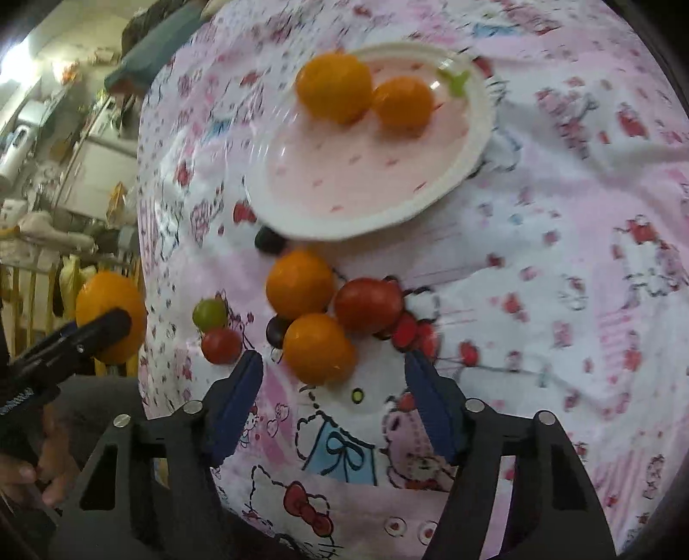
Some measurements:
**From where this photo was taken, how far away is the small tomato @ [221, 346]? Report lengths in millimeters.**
~188 millimeters

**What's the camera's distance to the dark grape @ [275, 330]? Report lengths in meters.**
~0.17 meters

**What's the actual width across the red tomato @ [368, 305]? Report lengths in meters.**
~0.04 meters

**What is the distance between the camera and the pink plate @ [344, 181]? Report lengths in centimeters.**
~18 centimeters

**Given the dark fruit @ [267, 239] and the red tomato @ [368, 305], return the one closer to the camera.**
the red tomato

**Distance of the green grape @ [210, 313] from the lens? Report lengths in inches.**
~8 inches

